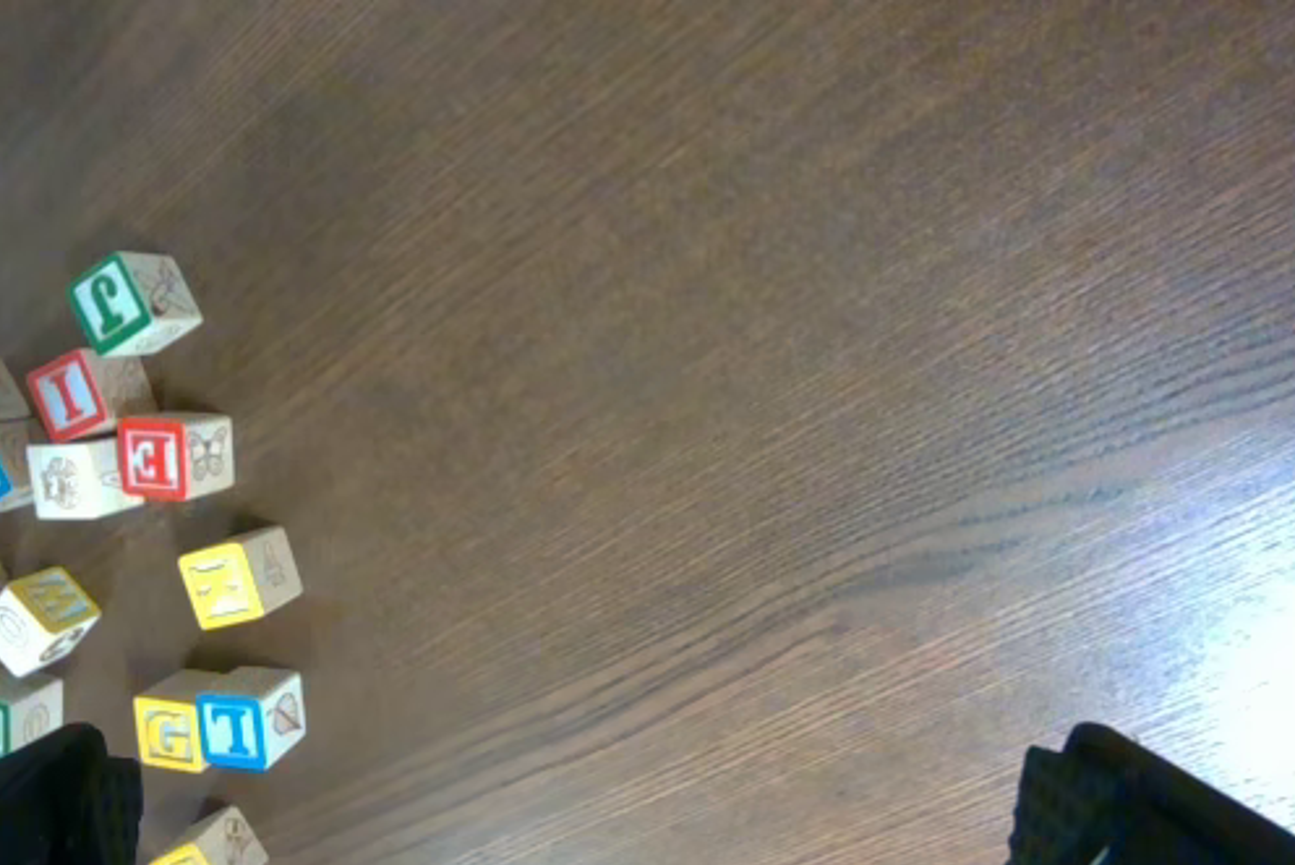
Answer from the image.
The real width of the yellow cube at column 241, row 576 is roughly 4.1 centimetres.
